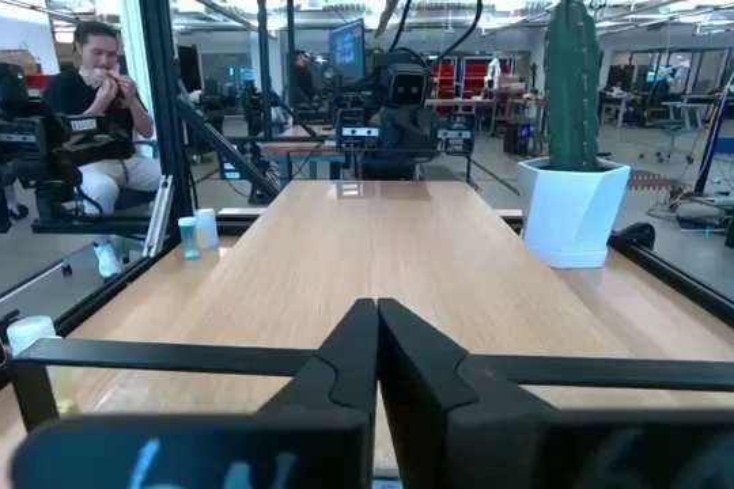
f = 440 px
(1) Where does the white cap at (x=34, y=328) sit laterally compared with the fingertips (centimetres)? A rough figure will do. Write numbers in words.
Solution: twenty-seven centimetres to the left
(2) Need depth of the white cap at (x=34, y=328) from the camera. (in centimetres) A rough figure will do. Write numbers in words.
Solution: thirty-seven centimetres
